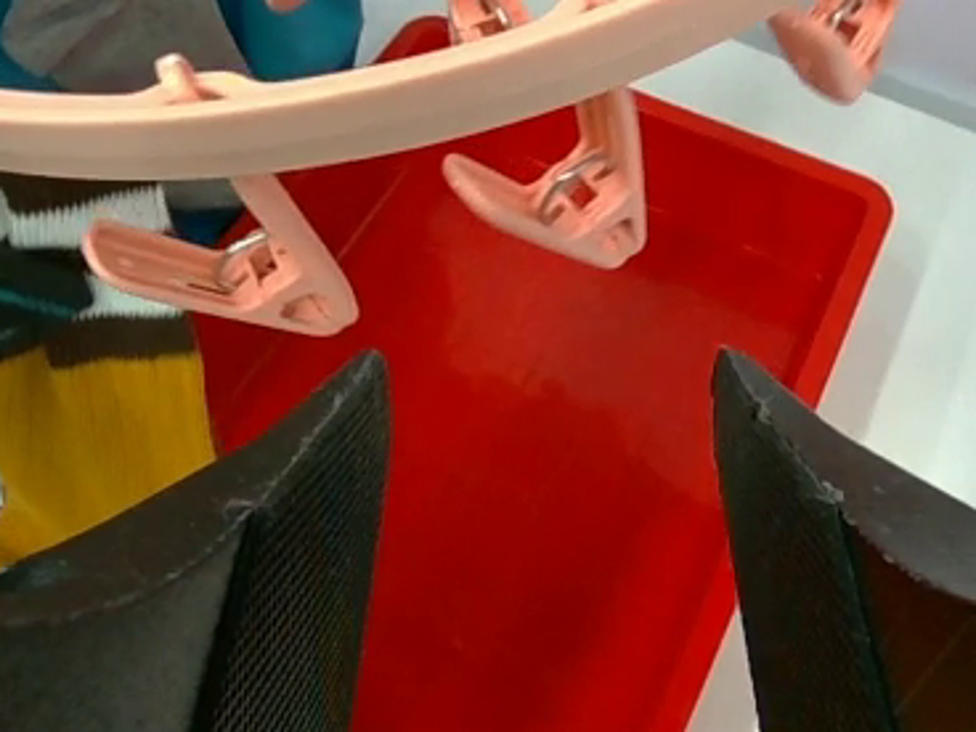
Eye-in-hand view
**Current distance from fingertips to the red tray located at (555,592)?**
The fingertips are 14.6 inches from the red tray located at (555,592).

